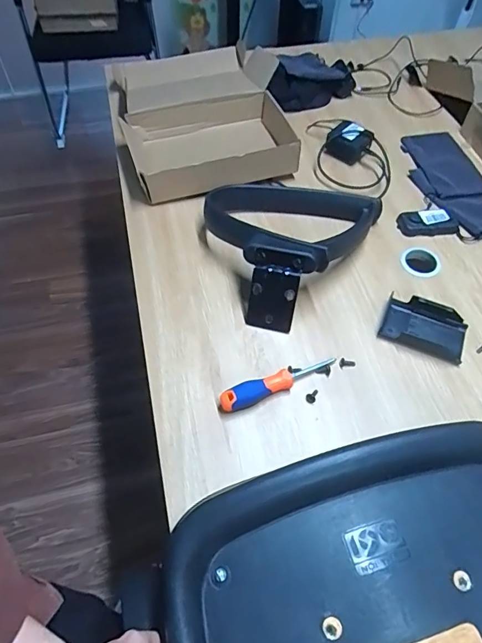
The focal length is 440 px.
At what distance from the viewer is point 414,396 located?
639 mm

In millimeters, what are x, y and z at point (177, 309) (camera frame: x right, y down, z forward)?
(-107, -21, 734)

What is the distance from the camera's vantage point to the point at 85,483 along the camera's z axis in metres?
1.319

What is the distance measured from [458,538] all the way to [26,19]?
8.315ft

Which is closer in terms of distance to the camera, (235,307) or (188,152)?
(235,307)

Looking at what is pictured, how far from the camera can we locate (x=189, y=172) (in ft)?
2.670

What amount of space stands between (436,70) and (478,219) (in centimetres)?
49.3

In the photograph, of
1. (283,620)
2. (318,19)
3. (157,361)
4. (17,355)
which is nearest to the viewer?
(283,620)

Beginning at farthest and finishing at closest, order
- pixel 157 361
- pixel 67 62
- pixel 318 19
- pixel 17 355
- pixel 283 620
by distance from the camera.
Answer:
pixel 318 19, pixel 67 62, pixel 17 355, pixel 157 361, pixel 283 620

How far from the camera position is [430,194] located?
88.4 cm

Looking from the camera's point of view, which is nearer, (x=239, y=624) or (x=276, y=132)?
(x=239, y=624)

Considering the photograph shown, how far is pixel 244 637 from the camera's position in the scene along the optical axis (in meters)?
0.420

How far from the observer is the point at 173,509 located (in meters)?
0.549

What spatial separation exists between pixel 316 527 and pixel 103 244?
5.483ft

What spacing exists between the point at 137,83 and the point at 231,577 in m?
1.066

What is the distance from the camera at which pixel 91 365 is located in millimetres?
1544

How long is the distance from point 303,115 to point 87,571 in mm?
1324

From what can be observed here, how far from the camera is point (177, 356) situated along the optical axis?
676 millimetres

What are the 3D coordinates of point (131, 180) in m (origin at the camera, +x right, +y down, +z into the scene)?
(-0.217, -0.278, 0.861)

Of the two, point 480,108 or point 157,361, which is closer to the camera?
point 157,361

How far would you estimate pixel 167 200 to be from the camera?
85.5 centimetres

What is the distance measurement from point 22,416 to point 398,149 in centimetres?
136.5

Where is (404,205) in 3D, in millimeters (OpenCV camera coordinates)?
(322, -229, 862)
